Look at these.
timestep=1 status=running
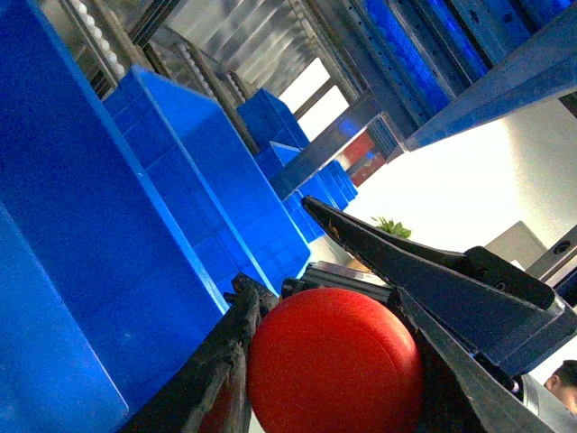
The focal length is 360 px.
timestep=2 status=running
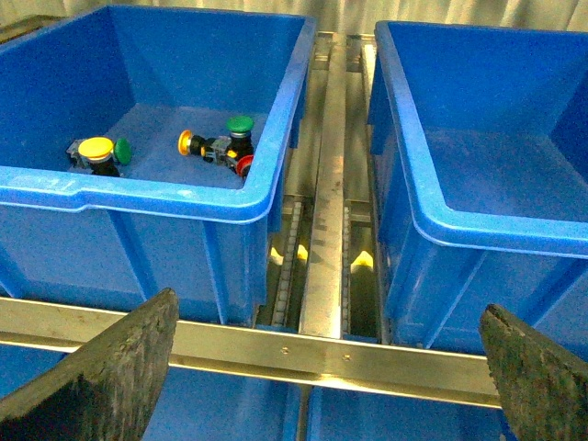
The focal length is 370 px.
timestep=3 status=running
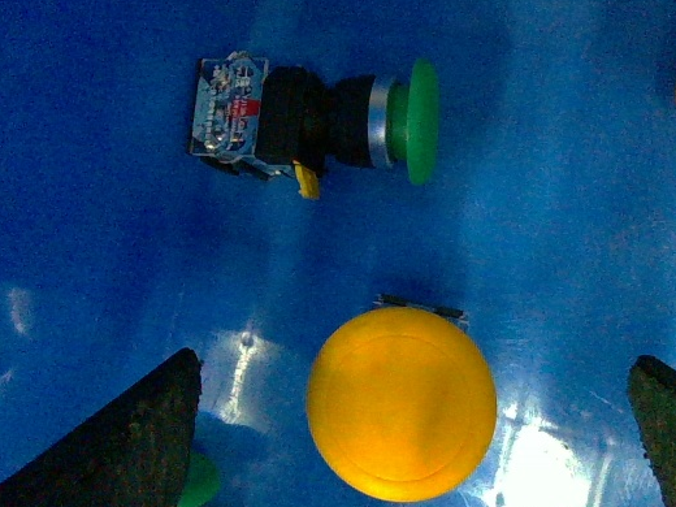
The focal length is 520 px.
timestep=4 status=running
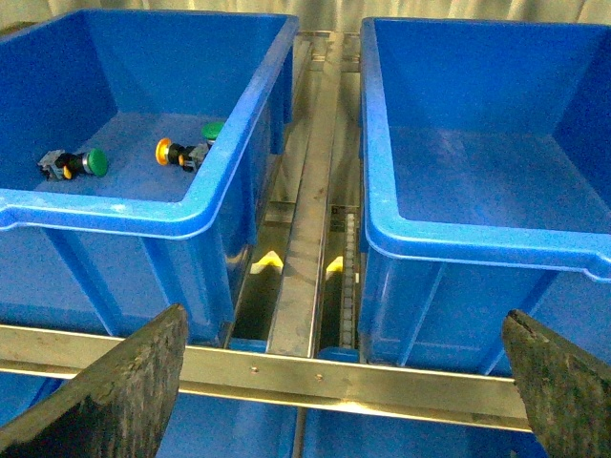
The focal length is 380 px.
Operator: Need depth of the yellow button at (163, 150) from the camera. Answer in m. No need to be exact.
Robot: 0.54 meters
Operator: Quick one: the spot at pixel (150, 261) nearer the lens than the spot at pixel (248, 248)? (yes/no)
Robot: Yes
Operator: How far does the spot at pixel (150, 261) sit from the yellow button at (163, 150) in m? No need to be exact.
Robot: 0.34 meters
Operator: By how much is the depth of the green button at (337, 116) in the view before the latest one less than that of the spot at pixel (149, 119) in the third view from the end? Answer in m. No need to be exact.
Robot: 0.50 meters
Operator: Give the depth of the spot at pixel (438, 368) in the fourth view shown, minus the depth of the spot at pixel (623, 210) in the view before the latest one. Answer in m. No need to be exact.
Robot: 0.15 meters
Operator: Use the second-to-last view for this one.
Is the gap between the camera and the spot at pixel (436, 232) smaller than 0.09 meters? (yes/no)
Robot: No
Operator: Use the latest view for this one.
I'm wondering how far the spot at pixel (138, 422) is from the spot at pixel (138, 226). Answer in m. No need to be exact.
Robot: 0.16 meters
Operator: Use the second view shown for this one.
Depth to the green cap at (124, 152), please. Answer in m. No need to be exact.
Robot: 0.52 meters
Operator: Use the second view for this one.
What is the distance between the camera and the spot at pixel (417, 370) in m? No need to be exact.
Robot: 0.32 meters
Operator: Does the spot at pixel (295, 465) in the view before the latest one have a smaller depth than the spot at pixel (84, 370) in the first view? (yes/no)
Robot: Yes
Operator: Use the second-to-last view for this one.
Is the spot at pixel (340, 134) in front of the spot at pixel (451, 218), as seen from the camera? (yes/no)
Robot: Yes
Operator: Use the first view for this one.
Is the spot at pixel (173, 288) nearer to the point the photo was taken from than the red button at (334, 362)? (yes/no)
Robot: No
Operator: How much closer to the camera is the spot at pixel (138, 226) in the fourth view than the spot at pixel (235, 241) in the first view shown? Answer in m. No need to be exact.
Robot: 0.25 meters
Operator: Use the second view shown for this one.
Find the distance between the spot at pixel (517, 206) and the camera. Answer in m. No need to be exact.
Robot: 0.51 meters
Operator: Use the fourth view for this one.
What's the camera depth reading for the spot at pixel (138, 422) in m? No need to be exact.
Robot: 0.08 meters
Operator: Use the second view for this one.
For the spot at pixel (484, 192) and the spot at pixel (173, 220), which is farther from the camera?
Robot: The spot at pixel (484, 192)
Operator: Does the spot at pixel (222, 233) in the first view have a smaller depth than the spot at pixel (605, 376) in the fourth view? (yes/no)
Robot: No
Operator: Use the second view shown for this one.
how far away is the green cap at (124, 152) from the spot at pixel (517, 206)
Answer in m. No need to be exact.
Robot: 0.56 meters
